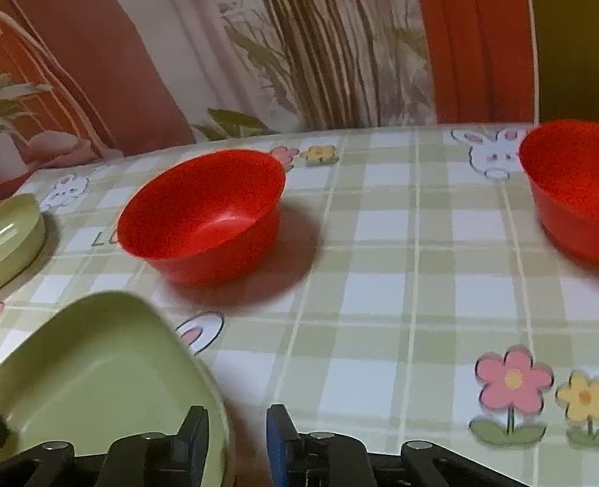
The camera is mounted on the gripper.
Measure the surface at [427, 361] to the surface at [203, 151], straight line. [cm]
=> About 32.8 cm
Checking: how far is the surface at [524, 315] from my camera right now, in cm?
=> About 22.3 cm
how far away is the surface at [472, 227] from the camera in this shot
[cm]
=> About 28.3 cm
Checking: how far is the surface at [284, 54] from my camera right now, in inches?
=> About 16.7 in
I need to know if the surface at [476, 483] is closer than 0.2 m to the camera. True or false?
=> True
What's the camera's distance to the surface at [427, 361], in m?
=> About 0.217 m
